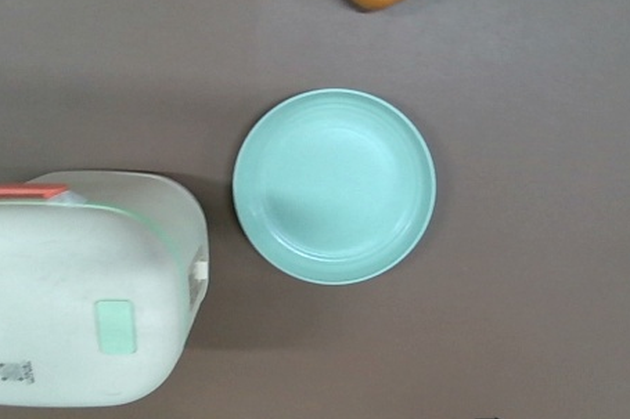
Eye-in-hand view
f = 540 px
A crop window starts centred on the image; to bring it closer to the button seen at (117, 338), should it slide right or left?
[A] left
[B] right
A
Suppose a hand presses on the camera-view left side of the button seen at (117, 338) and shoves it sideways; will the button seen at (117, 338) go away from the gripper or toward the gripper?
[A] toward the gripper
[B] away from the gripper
A
